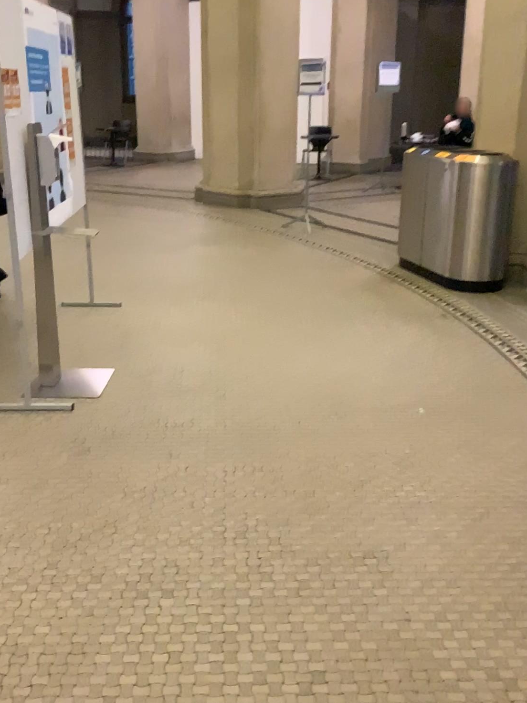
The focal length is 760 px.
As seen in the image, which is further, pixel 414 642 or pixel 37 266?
pixel 37 266

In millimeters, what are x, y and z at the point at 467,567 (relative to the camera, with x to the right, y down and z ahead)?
(668, 704, 2560)

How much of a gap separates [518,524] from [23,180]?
8.77 ft

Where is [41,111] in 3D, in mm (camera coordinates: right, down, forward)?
(-1118, -1204, 3739)

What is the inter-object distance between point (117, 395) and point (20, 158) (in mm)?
1265

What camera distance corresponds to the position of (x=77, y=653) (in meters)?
2.16

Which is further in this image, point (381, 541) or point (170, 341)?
point (170, 341)

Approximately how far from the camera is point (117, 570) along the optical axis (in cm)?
251

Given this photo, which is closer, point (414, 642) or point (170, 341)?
point (414, 642)

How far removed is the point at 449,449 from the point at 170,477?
47.9 inches

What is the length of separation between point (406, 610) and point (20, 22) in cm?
336

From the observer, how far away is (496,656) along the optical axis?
7.15ft

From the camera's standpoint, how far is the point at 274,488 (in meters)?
3.04

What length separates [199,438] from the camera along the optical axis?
11.3 ft

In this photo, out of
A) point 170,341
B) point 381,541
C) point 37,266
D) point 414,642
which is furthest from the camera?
point 170,341

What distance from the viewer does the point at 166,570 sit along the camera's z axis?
2521 mm

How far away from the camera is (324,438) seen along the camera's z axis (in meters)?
3.45

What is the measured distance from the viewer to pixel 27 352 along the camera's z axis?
14.6ft

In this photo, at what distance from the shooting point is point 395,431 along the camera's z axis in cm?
353

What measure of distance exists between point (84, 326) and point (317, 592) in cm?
287

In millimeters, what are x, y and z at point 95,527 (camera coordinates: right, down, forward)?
(-602, 629, 2746)

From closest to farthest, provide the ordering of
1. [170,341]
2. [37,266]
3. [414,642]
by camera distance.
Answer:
[414,642], [37,266], [170,341]

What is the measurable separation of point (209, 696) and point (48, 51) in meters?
3.23
